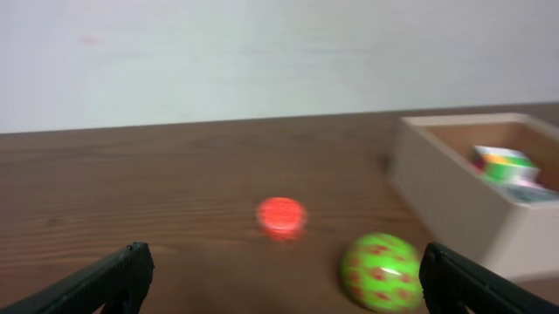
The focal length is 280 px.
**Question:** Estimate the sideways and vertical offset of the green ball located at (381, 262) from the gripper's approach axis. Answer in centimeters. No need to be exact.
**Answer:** right 8; down 11

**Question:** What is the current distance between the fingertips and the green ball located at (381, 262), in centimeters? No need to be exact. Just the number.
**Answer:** 17

